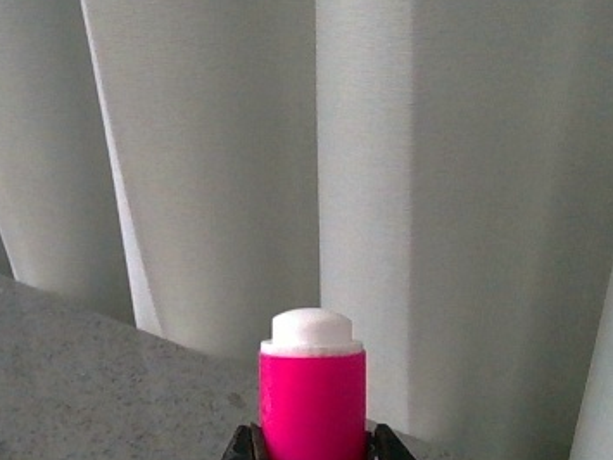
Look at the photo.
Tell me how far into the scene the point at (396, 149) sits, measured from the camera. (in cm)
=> 29.3 cm
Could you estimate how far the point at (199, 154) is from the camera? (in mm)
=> 388 mm
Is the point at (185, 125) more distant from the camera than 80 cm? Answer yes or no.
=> no
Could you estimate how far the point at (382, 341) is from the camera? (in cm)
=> 34.1 cm
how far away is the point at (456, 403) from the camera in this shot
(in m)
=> 0.374 m
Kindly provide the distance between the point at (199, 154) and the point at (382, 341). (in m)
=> 0.145 m
